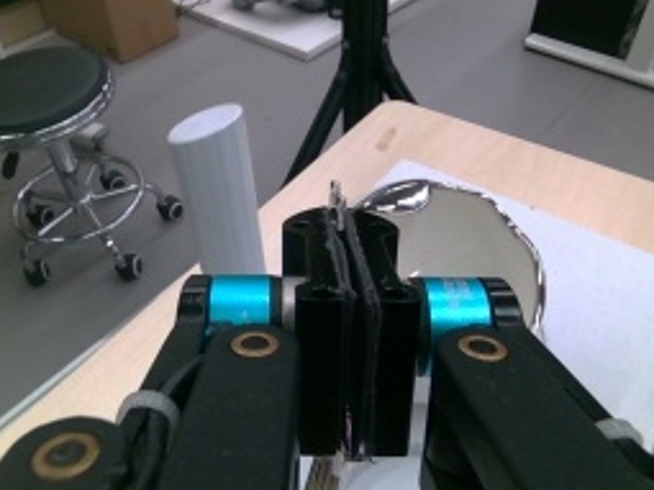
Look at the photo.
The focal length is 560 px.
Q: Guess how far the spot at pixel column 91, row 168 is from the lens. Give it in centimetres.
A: 141.6 cm.
